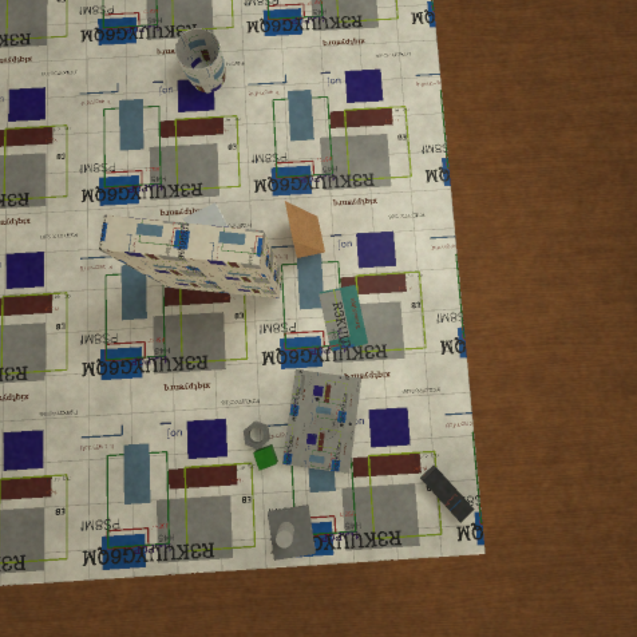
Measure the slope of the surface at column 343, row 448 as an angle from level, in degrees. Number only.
0
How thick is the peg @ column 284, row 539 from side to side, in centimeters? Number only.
2.1
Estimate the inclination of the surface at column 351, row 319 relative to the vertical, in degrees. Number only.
90
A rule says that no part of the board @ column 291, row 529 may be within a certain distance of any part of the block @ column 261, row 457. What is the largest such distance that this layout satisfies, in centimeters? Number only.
5.8
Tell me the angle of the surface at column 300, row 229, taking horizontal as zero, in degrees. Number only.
65
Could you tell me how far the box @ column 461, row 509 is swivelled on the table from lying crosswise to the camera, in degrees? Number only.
48
